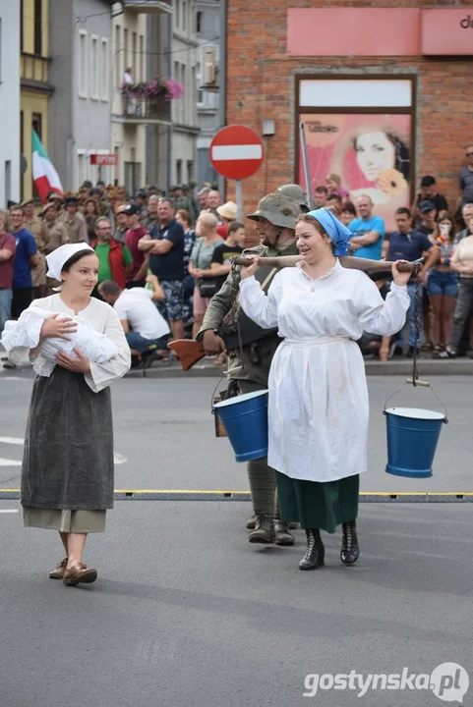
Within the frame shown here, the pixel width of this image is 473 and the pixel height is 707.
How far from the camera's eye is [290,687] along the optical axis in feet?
19.4

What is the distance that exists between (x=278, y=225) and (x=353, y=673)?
124 inches

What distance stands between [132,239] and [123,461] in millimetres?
9300

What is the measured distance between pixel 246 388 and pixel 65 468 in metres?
1.50

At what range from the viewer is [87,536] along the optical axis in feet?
28.2

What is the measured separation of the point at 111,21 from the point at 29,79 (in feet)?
32.4

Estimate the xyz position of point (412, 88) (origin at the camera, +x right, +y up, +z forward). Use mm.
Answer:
(2390, 3598, 21531)

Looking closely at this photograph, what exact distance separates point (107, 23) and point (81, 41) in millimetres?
4155

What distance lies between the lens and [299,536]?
899 centimetres

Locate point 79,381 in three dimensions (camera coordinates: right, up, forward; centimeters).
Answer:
(-77, -14, 773)

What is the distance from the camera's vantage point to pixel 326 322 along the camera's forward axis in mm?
7848

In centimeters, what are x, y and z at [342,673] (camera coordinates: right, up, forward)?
(41, -123, 611)

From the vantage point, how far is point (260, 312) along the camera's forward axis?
8125 millimetres

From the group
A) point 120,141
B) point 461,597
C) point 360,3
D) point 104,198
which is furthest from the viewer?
point 120,141

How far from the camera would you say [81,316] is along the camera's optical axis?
7793mm

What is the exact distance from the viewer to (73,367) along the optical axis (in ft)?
25.0

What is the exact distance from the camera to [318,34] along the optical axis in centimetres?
2144

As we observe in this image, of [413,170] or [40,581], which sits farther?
[413,170]

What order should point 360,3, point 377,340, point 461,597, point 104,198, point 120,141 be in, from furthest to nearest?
1. point 120,141
2. point 104,198
3. point 360,3
4. point 377,340
5. point 461,597

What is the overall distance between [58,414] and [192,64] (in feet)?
221

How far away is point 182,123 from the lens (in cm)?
7131

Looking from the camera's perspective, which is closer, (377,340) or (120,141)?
(377,340)

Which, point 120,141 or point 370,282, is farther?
point 120,141
